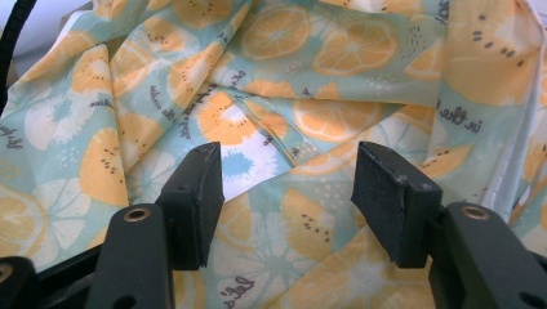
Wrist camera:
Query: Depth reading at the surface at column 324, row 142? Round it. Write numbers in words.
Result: Fifteen centimetres
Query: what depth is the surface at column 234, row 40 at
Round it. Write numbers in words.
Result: Nineteen centimetres
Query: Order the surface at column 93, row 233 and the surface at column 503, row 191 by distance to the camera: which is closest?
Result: The surface at column 503, row 191
